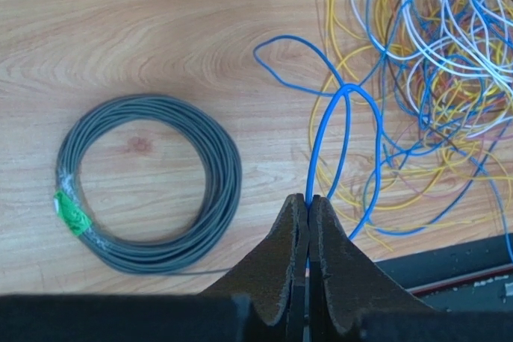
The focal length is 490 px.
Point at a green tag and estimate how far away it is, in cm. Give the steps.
Position in the image: (74, 216)
Edges: (54, 199), (85, 230)
Size in pixels = √((85 − 54)² + (230 − 199)²) = 44 px
Actual size ≈ 2.7 cm
Depth = focal length × actual size ÷ size in pixels = 490 × 2.7 ÷ 44 = 30.1 cm
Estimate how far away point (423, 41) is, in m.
0.364
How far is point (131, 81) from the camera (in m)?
0.327
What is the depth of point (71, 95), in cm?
31.4
